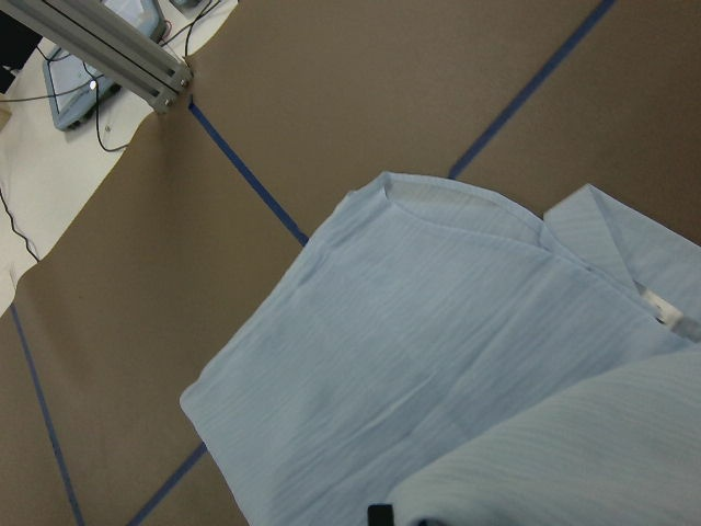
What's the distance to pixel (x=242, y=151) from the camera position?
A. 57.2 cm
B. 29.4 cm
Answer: A.
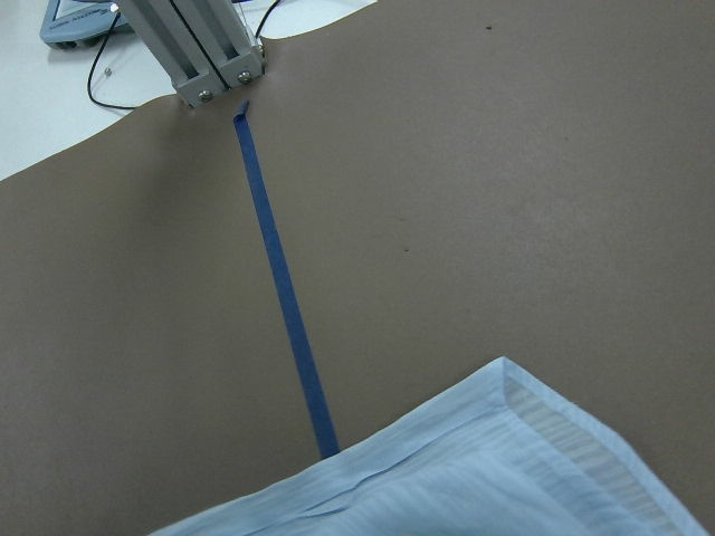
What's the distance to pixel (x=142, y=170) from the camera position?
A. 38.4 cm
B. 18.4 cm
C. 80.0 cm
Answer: A.
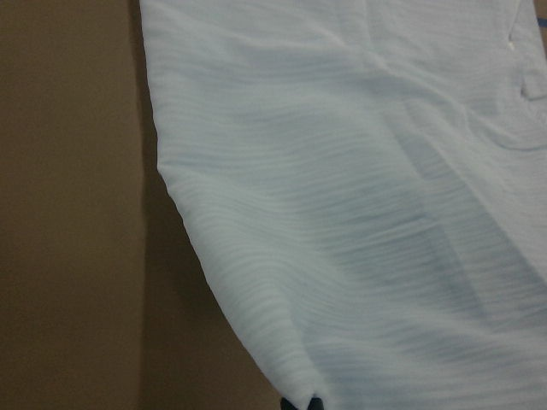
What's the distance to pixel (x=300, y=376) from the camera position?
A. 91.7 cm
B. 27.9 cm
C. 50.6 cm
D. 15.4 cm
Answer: D.
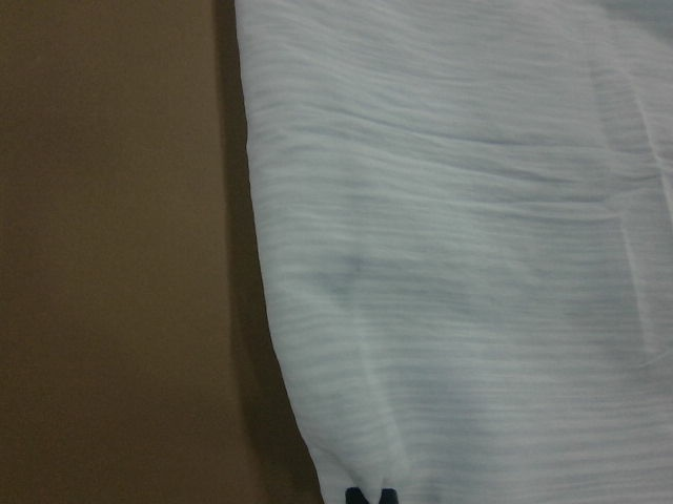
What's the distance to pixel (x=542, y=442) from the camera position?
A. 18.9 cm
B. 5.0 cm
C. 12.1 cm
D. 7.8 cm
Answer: A.
